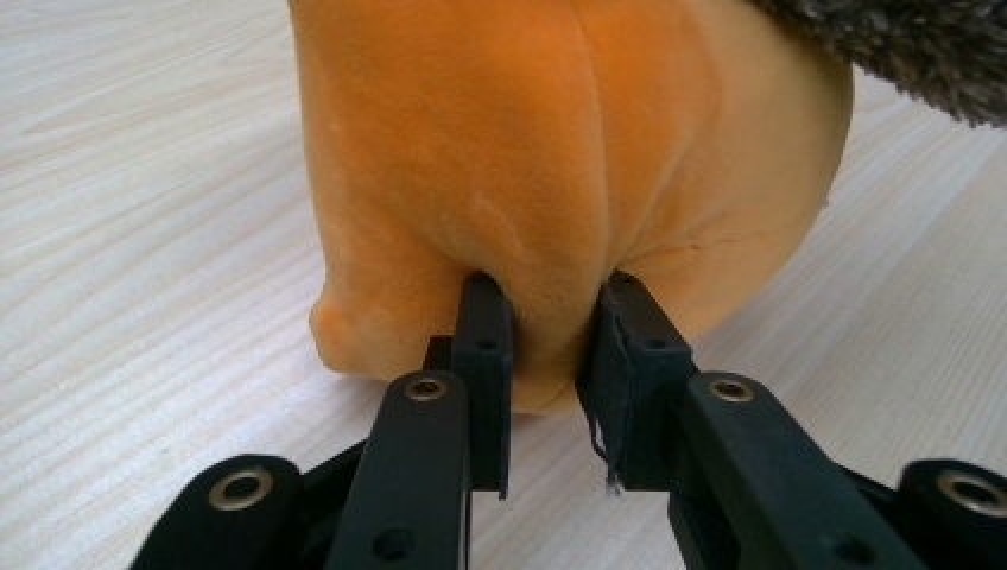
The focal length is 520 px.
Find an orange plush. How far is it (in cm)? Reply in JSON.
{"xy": [554, 143], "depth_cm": 8.9}
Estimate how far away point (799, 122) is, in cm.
9.4
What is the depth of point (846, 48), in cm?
8.6
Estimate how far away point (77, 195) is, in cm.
17.5
